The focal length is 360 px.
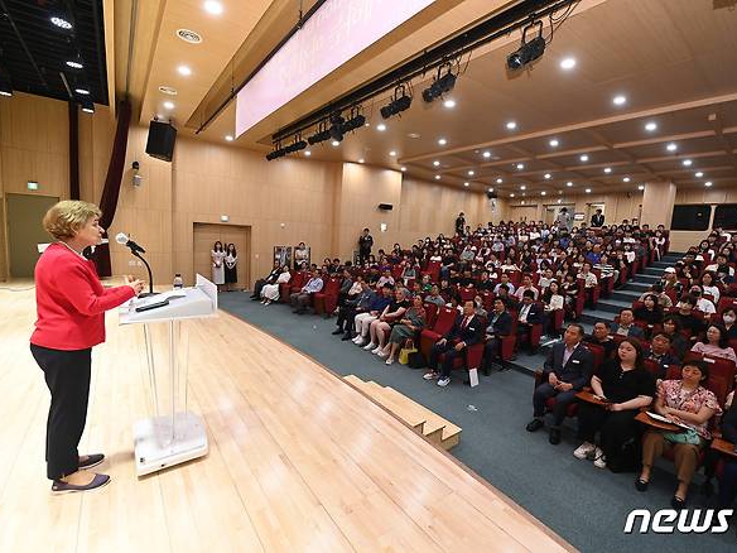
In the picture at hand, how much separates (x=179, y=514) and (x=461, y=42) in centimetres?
503

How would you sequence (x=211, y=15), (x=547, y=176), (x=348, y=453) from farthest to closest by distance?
(x=547, y=176)
(x=211, y=15)
(x=348, y=453)

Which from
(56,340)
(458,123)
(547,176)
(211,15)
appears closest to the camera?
(56,340)

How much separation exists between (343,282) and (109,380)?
5.06 meters

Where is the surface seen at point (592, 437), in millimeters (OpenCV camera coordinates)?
(1921, 1376, 2987)

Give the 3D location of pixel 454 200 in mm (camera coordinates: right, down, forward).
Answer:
(3846, -3360, 15653)

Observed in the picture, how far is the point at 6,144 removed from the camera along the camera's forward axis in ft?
24.3

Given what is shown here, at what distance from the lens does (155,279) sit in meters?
9.16

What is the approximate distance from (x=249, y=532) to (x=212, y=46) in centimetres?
507

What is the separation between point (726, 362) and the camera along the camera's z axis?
120 inches

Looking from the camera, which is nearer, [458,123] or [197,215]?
[458,123]

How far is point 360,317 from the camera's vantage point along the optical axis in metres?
5.98

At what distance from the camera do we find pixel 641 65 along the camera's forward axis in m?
4.62

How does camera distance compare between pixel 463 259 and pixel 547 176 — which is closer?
pixel 463 259

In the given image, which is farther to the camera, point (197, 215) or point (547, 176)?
point (547, 176)

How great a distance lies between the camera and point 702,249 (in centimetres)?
839

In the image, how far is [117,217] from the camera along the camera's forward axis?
28.0 feet

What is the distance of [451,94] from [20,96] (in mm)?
8510

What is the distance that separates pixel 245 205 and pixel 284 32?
20.6ft

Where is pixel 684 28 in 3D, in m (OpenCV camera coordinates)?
(3.45, -2.70, 3.77)

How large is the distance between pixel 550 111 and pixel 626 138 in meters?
2.61

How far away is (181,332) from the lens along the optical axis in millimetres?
4528

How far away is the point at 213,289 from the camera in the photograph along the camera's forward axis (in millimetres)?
2105
